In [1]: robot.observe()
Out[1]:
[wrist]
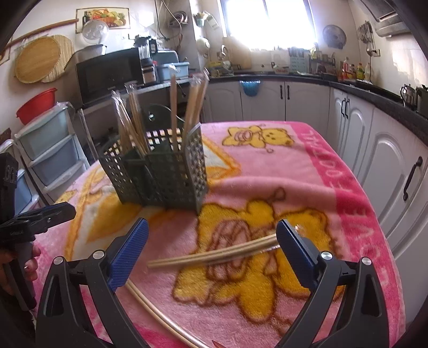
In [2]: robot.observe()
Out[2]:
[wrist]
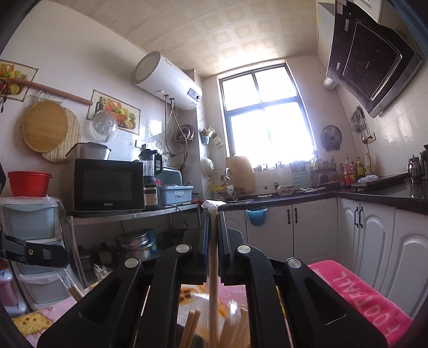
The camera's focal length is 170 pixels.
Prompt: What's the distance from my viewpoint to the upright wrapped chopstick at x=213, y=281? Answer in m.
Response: About 0.094 m.

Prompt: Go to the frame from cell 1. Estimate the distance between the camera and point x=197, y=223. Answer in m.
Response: About 0.236 m.

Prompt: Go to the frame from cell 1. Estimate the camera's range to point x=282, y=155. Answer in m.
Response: About 0.359 m.

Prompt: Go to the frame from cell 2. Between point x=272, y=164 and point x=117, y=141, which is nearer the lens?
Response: Point x=117, y=141.

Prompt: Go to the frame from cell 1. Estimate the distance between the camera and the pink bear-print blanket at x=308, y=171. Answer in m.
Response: About 0.298 m.

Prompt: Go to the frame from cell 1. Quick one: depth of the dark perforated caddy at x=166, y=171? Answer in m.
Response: About 0.222 m.

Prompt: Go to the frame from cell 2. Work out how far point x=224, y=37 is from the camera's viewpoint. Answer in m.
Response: About 1.499 m.

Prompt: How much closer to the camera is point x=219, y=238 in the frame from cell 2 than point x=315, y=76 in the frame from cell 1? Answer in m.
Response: 0.983 m.

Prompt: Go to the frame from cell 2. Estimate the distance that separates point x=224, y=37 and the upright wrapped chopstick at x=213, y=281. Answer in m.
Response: About 2.289 m.

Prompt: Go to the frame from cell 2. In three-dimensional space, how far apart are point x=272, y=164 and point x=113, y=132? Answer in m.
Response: About 1.711 m.

